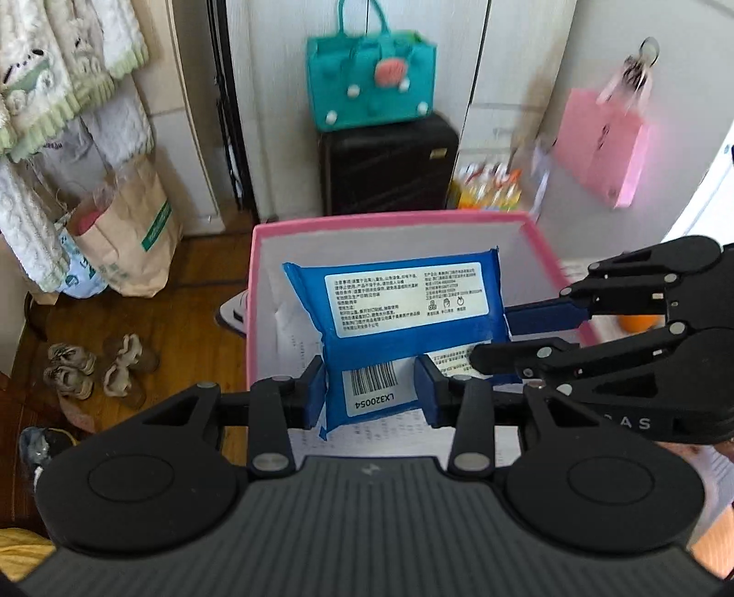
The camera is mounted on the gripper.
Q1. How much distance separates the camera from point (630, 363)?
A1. That's 9.6 cm.

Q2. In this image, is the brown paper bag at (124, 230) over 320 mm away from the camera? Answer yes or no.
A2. yes

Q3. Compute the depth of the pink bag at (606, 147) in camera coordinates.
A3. 70.5 cm, roughly.

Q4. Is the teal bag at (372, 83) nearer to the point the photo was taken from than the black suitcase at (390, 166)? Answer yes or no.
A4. yes

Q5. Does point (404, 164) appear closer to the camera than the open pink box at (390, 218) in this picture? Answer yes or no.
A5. no

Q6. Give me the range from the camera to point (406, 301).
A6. Approximately 15.9 cm.

